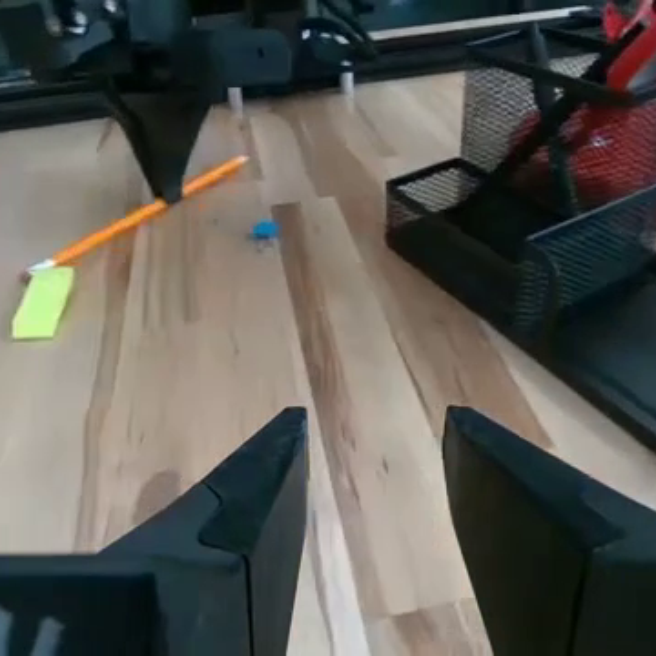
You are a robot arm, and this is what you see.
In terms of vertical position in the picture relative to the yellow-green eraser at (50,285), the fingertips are further down.
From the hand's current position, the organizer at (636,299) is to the right.
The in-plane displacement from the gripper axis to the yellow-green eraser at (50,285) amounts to 16.8 cm left and 3.9 cm down.
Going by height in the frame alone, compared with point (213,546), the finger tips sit higher.
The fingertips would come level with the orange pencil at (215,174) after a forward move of 34.5 cm.
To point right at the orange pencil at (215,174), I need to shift 9.1 cm left and 1.0 cm up.
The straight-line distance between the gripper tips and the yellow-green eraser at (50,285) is 28.4 cm.
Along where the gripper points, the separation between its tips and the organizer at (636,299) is 18.0 cm.
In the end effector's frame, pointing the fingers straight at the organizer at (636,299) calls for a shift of 14.2 cm right and 3.3 cm down.
